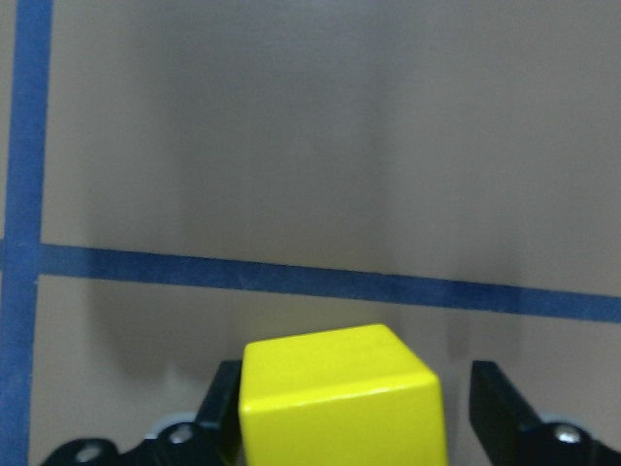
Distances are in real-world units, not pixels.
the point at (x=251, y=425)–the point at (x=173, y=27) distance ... 127 millimetres
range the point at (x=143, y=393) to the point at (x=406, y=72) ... 147 millimetres
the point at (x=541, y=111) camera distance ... 166 millimetres
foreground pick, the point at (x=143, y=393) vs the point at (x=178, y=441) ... The point at (x=178, y=441)
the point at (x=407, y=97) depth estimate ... 160 millimetres
